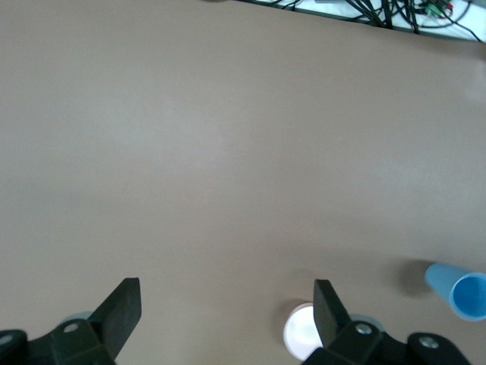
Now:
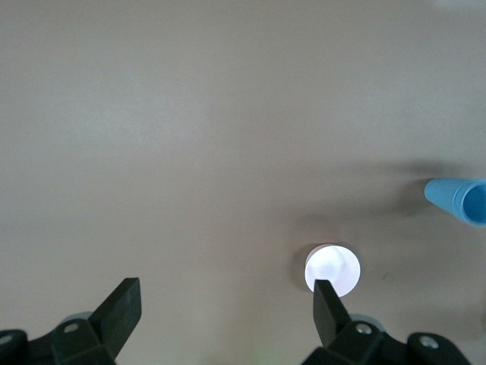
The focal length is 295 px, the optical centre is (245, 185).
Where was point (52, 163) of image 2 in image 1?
[75, 162]
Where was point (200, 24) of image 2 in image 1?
[239, 68]
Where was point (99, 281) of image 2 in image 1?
[86, 284]
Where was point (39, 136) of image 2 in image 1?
[71, 136]
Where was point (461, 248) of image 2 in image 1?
[456, 344]
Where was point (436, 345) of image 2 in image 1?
on the gripper
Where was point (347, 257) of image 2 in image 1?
hidden
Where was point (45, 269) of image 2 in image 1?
[40, 259]
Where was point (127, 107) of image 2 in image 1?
[155, 127]
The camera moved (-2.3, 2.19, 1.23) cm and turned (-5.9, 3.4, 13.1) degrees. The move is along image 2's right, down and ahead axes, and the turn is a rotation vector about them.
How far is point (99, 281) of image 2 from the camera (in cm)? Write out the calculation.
In image 1: (86, 284)
Lens distortion: small
With the camera's turn undone = (86, 284) rotated by (5.9, -3.4, -13.1) degrees = (92, 289)
Disparity in y = 289 − 281 = 8 px, too small to triangulate
Depth by eye ≈ 66.1 cm
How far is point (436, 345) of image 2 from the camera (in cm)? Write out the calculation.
In image 1: it moves with the camera, so can't triangulate
Depth by eye ≈ 9.3 cm
